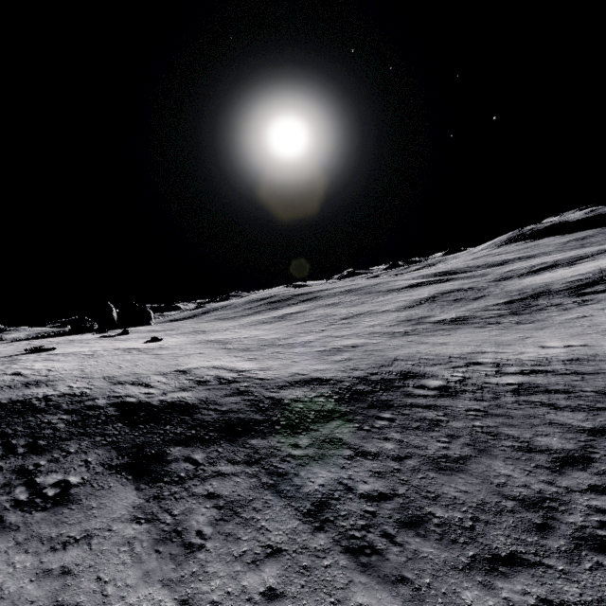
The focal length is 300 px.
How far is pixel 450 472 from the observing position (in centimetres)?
1003

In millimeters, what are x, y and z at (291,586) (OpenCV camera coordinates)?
(-284, 6793, 7258)

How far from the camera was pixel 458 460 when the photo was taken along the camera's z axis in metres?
10.5

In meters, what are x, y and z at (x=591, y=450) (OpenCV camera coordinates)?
(9.38, 4.79, 9.86)

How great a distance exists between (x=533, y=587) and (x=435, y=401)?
27.6 ft

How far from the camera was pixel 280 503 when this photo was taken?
9.89 m

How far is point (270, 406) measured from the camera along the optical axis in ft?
54.4

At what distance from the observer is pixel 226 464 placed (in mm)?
12156

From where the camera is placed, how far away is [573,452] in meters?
9.93

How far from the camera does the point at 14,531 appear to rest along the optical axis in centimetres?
944

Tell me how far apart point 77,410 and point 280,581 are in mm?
15580

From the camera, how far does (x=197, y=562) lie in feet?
26.8

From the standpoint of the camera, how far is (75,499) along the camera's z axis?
1070cm

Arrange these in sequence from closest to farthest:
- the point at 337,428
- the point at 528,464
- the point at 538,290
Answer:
1. the point at 528,464
2. the point at 337,428
3. the point at 538,290

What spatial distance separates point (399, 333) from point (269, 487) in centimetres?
2080

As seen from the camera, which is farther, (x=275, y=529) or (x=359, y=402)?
(x=359, y=402)

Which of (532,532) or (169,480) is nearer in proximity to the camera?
(532,532)

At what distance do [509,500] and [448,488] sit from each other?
1.58 m

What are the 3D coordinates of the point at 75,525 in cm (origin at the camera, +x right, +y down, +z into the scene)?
(-722, 707, 960)

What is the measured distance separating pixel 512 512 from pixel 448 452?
2.83 m

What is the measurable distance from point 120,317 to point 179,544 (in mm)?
81902

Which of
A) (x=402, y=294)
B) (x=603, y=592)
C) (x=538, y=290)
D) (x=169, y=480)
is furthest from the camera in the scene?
(x=402, y=294)

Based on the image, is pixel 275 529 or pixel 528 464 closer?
pixel 275 529
